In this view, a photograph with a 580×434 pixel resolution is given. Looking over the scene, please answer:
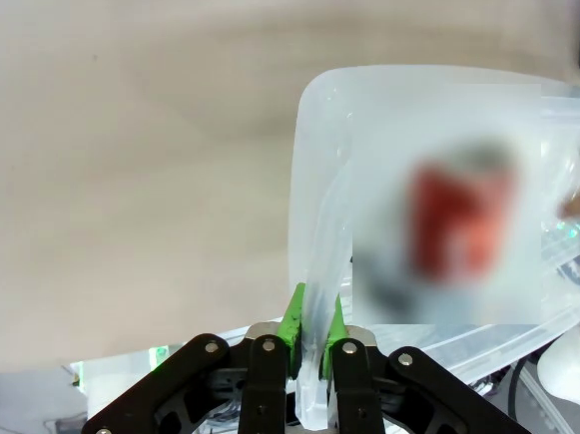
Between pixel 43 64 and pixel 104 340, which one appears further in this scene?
pixel 104 340

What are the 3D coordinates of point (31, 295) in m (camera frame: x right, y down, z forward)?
(-0.279, 0.085, 0.314)

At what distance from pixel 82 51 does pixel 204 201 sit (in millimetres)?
169

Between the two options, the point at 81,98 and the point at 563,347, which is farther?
the point at 563,347

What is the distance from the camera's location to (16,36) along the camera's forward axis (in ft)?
0.627

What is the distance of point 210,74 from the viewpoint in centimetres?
26.2

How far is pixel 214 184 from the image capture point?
31.7 centimetres

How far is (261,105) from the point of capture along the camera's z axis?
290 millimetres

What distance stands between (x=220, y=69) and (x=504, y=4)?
309 millimetres

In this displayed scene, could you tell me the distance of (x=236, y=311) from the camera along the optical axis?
1.361 ft

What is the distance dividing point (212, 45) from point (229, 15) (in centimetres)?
2.7

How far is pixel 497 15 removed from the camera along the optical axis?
0.977ft

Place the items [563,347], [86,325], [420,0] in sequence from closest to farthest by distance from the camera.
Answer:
[420,0] → [86,325] → [563,347]

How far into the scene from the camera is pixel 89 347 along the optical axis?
0.377 metres

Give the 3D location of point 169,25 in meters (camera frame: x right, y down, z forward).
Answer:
(-0.089, -0.141, 0.231)

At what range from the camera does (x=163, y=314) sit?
1.255 feet

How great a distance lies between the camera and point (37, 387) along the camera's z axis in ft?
5.196

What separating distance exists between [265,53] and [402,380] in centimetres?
25.2

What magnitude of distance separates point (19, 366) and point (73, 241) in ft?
0.817

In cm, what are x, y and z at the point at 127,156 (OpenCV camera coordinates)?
(-13.4, -5.0, 27.6)

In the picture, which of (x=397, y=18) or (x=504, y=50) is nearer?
(x=397, y=18)

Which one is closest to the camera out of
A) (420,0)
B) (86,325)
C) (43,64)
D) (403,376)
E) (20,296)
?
(403,376)

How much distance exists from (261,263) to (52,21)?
1.004ft
